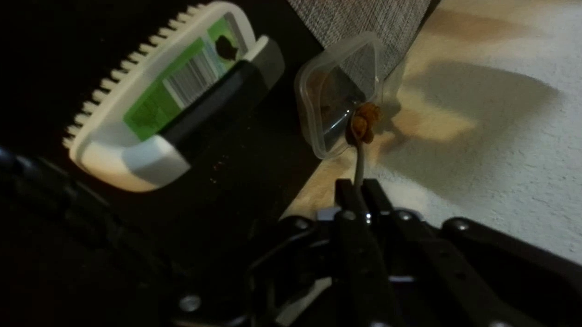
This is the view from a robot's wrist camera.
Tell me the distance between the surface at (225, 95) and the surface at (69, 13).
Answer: 73 millimetres
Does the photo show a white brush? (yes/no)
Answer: Yes
